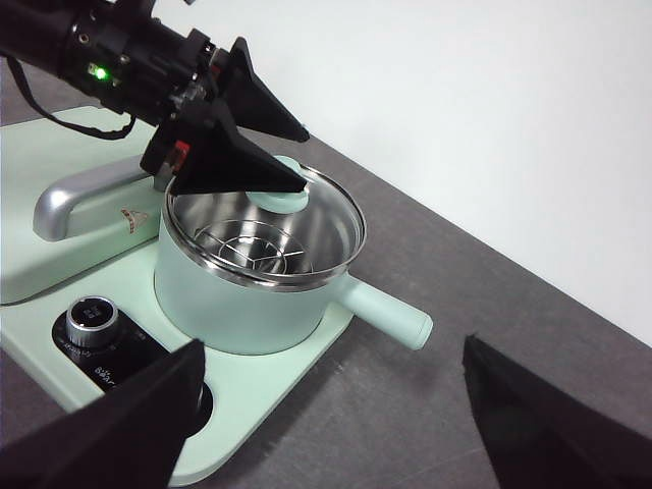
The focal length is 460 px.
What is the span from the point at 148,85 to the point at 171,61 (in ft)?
0.064

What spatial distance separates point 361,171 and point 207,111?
50.7 cm

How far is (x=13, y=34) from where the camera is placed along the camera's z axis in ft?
0.828

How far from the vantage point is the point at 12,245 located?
32.9 centimetres

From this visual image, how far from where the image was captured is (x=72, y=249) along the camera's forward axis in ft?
1.144

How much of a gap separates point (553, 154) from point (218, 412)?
1.807 ft

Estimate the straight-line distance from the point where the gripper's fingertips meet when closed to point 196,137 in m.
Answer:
0.196

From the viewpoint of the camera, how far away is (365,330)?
505 mm

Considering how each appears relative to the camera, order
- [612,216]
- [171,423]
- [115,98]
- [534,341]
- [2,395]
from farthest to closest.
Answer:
[612,216]
[534,341]
[2,395]
[115,98]
[171,423]

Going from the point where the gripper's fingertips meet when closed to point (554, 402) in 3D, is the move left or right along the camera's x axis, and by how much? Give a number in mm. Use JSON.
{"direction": "right", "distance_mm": 40}

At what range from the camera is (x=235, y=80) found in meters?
0.334

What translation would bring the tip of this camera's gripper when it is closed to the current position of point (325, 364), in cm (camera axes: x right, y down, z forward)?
(-1.0, 9.1, 33.1)

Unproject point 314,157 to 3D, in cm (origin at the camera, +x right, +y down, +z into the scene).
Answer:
(-3.3, -14.0, 74.7)

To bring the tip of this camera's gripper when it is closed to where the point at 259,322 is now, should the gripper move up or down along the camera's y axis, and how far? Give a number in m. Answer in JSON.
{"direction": "down", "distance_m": 0.030}

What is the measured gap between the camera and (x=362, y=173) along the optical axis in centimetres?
76.0

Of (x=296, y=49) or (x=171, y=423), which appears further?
(x=296, y=49)

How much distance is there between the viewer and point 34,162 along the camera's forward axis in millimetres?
397

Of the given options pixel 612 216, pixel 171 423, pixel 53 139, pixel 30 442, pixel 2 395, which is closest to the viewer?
pixel 30 442

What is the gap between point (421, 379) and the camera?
0.483m

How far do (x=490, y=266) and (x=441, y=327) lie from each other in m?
0.182

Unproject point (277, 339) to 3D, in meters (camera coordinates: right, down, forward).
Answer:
(-0.045, 0.077, 0.365)

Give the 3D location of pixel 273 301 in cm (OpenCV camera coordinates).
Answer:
(-4.3, 4.2, 32.7)

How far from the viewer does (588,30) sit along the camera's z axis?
0.566 m

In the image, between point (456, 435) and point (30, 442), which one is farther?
point (456, 435)

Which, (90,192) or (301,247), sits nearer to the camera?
(90,192)

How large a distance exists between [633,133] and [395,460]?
497 mm

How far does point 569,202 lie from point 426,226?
20.1cm
